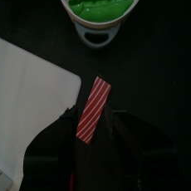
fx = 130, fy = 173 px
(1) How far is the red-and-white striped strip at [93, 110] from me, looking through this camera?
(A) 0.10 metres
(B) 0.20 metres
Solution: (B) 0.20 metres
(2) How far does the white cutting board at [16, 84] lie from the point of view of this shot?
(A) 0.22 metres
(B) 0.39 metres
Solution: (A) 0.22 metres
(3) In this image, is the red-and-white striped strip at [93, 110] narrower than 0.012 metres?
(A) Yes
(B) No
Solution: (B) No
